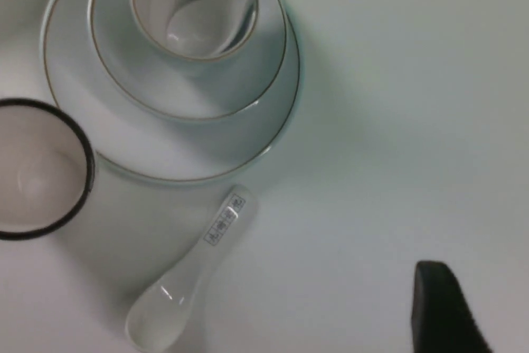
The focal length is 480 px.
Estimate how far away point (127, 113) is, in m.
0.351
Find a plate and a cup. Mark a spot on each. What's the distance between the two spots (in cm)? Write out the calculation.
Plate: pixel (164, 150), depth ≈ 35.6 cm
Cup: pixel (38, 151), depth ≈ 33.1 cm
Offset across the image ≈ 7.8 cm
Depth offset = 35.6 - 33.1 = 2.5 cm
Distance = √(offset across the image² + depth offset²) = √(7.8² + 2.5²) = 8.2 cm
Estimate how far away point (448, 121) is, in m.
0.432
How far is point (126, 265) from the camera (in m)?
0.346
